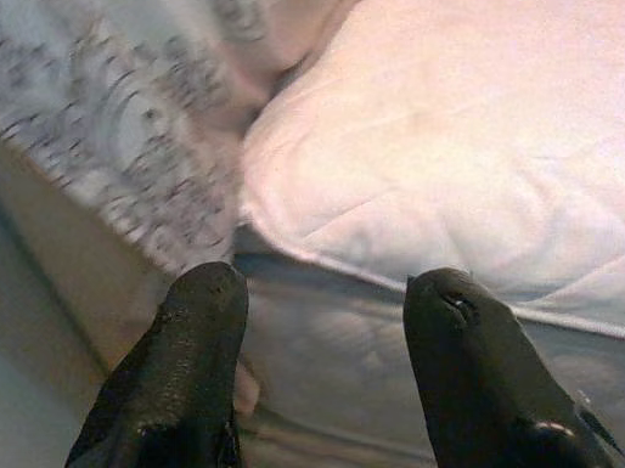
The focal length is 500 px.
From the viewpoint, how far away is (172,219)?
0.36 meters

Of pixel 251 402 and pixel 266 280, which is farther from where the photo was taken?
pixel 251 402

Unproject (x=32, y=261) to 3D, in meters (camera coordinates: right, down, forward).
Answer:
(-0.262, 0.026, 0.455)

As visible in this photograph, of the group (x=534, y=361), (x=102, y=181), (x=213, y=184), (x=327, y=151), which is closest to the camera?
(x=534, y=361)

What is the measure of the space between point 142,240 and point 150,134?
0.250 feet

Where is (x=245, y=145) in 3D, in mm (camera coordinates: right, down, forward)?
(-67, -87, 495)

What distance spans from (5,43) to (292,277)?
271 millimetres

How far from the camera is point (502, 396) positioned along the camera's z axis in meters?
0.06

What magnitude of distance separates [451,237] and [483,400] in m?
0.37

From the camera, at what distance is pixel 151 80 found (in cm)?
37.5

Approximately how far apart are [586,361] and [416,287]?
38.4 cm

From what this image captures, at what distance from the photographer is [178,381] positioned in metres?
0.06

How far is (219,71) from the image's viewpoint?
1.550 ft

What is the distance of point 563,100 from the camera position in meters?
0.53

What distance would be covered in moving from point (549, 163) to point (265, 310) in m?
0.28

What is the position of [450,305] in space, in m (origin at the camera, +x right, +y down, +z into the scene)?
(0.023, 0.012, 0.084)

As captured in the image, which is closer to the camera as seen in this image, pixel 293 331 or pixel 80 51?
pixel 80 51

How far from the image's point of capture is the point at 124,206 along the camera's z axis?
323 millimetres

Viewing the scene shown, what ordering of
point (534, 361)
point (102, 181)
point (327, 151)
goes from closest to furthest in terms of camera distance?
point (534, 361), point (102, 181), point (327, 151)

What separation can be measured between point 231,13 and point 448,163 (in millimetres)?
257

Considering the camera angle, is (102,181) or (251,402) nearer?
(102,181)

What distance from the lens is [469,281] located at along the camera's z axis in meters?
0.09

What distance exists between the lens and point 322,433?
0.57 meters
